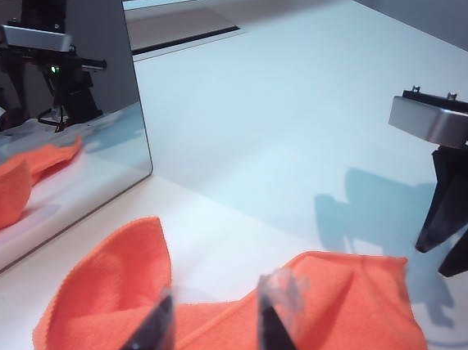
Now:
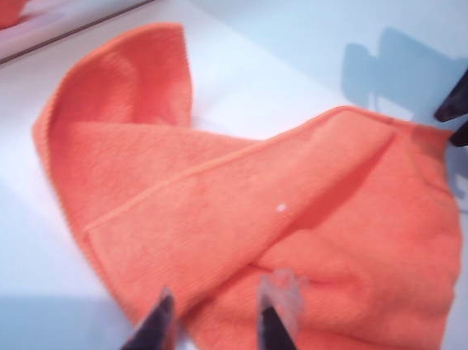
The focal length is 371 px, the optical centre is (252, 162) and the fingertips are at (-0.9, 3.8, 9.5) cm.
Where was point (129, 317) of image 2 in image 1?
out of view
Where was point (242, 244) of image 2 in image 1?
out of view
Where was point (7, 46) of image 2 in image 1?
[8, 251]
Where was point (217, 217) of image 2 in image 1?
out of view
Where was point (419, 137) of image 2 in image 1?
[377, 271]
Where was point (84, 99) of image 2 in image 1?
[77, 297]
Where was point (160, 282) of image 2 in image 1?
out of view
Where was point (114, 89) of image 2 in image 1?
[103, 283]
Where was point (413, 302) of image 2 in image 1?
out of view
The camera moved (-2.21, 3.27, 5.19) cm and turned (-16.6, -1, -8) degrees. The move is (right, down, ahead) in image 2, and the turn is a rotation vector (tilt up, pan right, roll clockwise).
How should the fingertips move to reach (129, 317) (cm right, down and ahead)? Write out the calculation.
In image 1: out of view, so can't triangulate
Depth by eye: about 17.4 cm
Right of the camera = (x - centre x) * depth / focal length = (129 - 252) * 17.4 / 371 = -5.8 cm
Down from the camera = (y - centre y) * depth / focal length = (317 - 162) * 17.4 / 371 = 7.3 cm
From the fingertips = (right, down, depth) - fingertips = (-5.8, 7.3, 17.4) - (-0.9, 3.8, 9.5) = (-4.9, 3.5, 7.9) cm
Between the fingers? no
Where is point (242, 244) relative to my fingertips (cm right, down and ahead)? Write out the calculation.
In image 1: out of view, so can't triangulate
Depth by eye: about 19.0 cm
Right of the camera = (x - centre x) * depth / focal length = (242 - 252) * 19.0 / 371 = -0.5 cm
Down from the camera = (y - centre y) * depth / focal length = (244 - 162) * 19.0 / 371 = 4.2 cm
From the fingertips = (right, down, depth) - fingertips = (-0.5, 4.2, 19.0) - (-0.9, 3.8, 9.5) = (0.4, 0.4, 9.5) cm
Between the fingers? no
